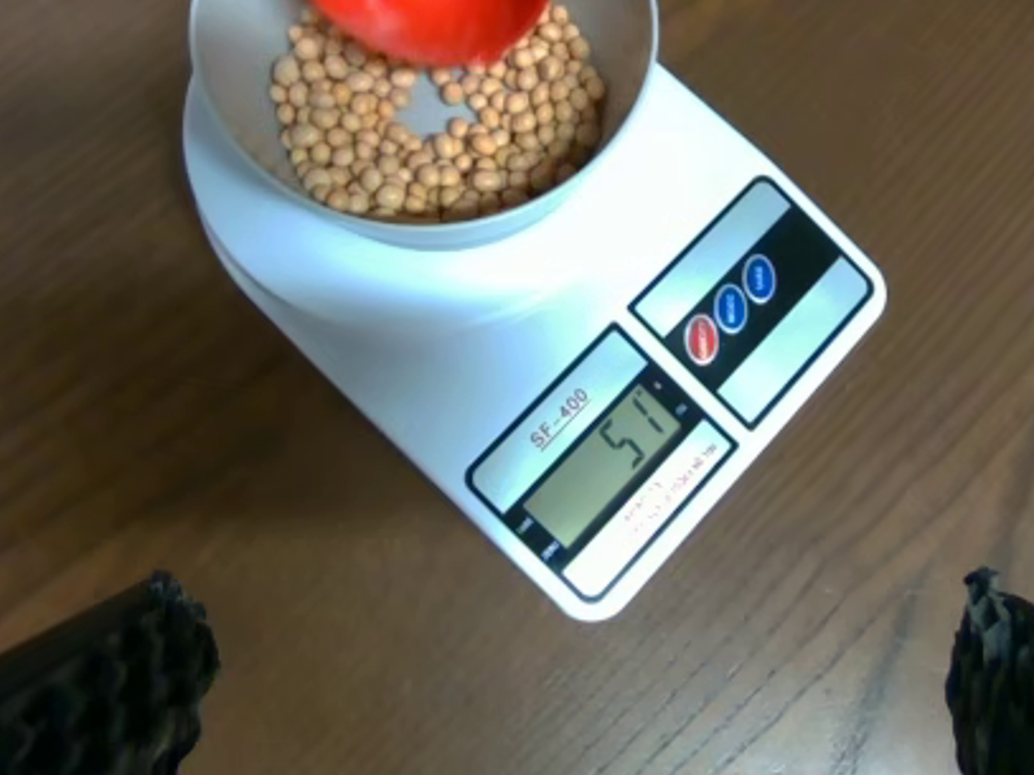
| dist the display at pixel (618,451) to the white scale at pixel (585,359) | 3.0 centimeters |
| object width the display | 1.9 centimeters |
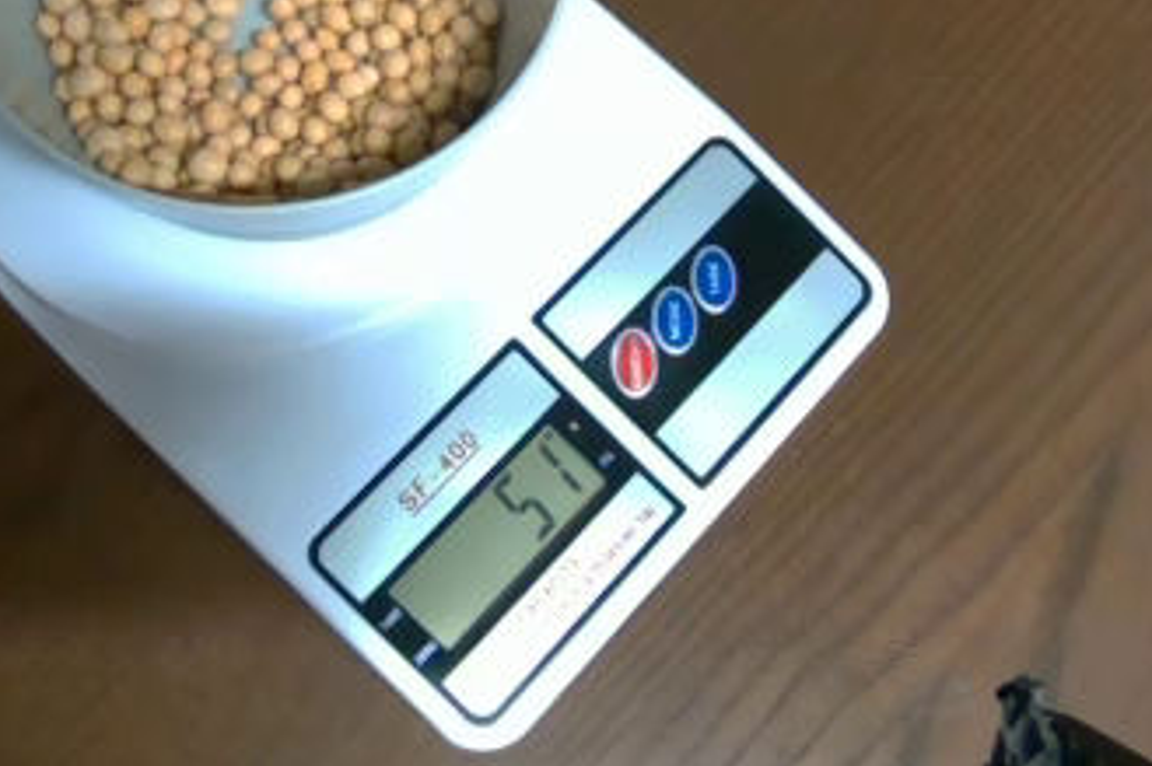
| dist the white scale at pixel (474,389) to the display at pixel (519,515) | 3.0 centimeters |
